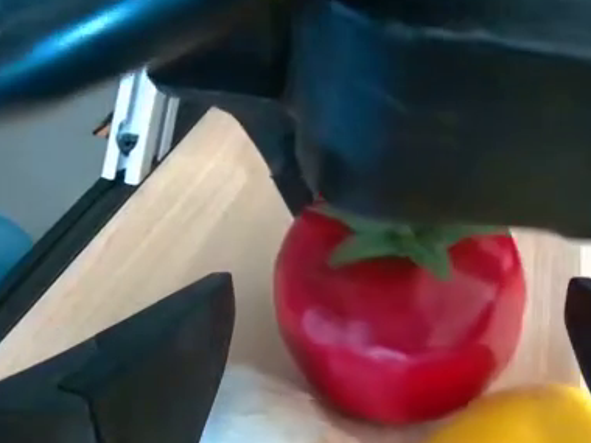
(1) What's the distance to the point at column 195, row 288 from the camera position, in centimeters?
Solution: 10
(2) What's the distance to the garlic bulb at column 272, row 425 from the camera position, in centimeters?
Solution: 15
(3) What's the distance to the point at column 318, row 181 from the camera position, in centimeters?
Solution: 6
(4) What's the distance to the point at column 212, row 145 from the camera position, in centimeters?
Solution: 24
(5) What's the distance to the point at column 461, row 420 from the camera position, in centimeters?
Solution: 12
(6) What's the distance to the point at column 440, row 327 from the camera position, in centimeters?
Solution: 11
